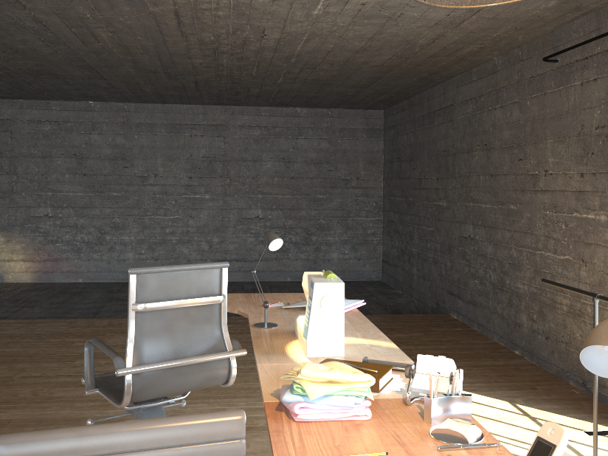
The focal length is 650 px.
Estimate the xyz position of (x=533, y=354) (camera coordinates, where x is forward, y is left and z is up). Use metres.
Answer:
(5.12, -1.78, -0.97)

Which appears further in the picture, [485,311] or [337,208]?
[337,208]

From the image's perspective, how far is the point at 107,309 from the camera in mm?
7461

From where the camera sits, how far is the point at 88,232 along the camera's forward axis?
942 cm

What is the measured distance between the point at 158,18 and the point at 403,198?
4949 millimetres

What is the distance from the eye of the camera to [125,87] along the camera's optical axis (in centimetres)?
784

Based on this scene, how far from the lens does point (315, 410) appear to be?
67.5 inches

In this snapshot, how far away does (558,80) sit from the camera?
4.64m

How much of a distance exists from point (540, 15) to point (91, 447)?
159 inches

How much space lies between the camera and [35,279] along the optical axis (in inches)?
369

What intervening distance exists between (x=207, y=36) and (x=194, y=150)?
4567 millimetres

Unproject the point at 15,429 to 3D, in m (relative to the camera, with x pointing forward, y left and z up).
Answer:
(3.66, 1.57, -1.09)

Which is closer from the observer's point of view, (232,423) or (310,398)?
(232,423)

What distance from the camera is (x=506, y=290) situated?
5588 millimetres

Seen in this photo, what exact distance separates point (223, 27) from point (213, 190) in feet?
16.4

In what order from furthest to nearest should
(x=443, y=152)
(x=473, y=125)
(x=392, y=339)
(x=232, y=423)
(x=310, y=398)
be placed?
(x=443, y=152) → (x=473, y=125) → (x=392, y=339) → (x=310, y=398) → (x=232, y=423)

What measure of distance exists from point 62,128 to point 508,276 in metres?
6.66

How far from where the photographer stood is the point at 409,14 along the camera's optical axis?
4.30 meters

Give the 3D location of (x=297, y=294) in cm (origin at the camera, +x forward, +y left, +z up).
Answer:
(367, 3, -37)

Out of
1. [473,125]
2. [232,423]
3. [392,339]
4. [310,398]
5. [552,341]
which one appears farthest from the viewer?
[473,125]

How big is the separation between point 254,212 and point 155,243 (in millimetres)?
1508

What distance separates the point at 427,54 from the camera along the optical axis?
561 cm

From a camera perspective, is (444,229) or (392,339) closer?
(392,339)
